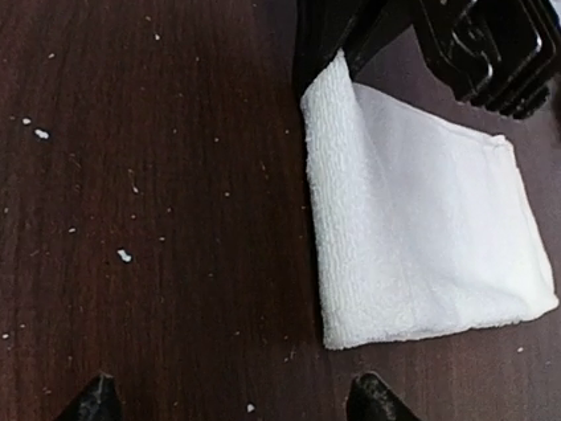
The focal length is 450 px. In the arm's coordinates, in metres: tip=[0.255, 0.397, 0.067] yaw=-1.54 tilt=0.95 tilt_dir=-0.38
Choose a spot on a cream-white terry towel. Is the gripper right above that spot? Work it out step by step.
Cream-white terry towel: at (429, 244)
Spot straight below the gripper: (157, 383)
Gap right in the image ≈ 0.141 m
Gap up in the image ≈ 0.059 m
Image right, in the arm's axes = (cos(yaw), sin(yaw)) = (cos(-1.54), sin(-1.54)) = (0.031, -1.000)
Image up, in the arm's axes = (-sin(yaw), cos(yaw)) = (1.000, 0.031)
Move = gap right × image right + gap up × image up = 0.141 × (0.031, -1.000) + 0.059 × (1.000, 0.031) = (0.063, -0.139) m
New position = tip + move = (0.255, 0.397) + (0.063, -0.139) = (0.318, 0.258) m
Length of the move = √(0.063² + (-0.139)²) = 0.153 m
Lined up (within 0.02 m)? 0.153 ≥ 0.02, so no
